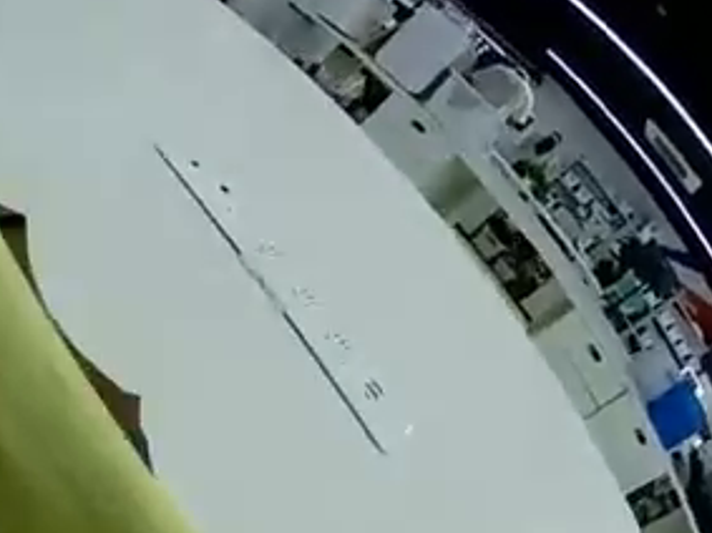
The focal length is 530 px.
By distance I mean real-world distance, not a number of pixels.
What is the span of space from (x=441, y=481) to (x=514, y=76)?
4.335 meters

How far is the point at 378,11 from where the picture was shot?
2419 millimetres

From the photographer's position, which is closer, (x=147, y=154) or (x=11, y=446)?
(x=11, y=446)

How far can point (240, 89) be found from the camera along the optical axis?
660 mm

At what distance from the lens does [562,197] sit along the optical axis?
5947 millimetres

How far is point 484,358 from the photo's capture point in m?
0.621

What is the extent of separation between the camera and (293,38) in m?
2.635

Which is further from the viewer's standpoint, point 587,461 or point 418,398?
point 587,461

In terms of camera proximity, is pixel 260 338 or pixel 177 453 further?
pixel 260 338

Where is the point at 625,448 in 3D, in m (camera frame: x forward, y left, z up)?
(2.015, -1.207, -0.685)

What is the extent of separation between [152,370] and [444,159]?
6.869ft

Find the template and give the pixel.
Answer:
[21, 260]

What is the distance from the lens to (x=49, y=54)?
400 mm

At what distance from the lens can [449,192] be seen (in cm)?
257.7

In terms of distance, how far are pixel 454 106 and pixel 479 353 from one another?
1.822m

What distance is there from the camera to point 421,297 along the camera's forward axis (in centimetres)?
58.8

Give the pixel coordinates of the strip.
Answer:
(285,300)

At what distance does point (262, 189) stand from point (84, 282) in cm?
25.1

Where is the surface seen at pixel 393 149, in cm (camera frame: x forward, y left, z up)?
(228.2, -17.7, 51.0)
